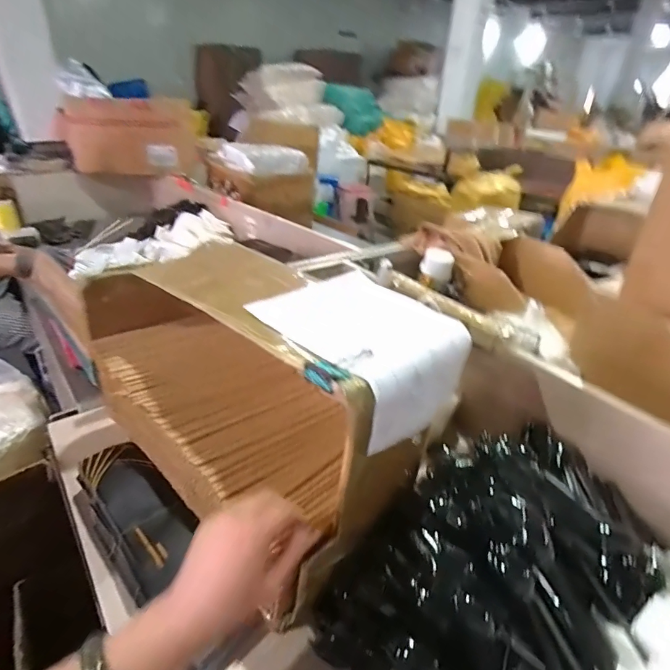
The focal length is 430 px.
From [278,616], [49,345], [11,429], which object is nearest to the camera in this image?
[278,616]

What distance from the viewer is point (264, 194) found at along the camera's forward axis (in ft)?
5.524

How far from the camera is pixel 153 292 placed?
748mm

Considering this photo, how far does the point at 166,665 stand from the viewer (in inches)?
12.77

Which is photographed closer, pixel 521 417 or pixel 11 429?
pixel 521 417

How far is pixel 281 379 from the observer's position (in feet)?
2.258

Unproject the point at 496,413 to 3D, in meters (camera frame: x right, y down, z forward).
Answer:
(0.274, 0.133, 0.720)

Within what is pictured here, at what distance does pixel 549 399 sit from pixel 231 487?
500 millimetres

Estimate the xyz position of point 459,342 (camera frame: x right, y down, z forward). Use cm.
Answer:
(15.3, 0.9, 52.2)

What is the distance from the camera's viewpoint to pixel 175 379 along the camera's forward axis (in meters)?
0.662

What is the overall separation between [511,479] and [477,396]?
0.200 metres

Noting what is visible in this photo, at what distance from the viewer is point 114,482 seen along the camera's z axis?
60.1cm

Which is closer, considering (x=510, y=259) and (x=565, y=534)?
(x=565, y=534)

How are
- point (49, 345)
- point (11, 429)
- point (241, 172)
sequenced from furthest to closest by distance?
point (241, 172) > point (49, 345) > point (11, 429)

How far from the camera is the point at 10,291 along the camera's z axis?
1254 mm

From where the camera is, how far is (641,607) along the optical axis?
1.516 feet

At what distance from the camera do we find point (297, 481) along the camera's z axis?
1.752 feet

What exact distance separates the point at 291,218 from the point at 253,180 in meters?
0.293

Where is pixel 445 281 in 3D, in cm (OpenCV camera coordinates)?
(26.9, -13.0, 103.6)

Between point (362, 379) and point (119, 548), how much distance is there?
0.414 metres

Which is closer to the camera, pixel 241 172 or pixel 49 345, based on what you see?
pixel 49 345

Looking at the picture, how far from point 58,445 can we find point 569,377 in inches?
33.70

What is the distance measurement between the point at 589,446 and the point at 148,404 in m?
0.647
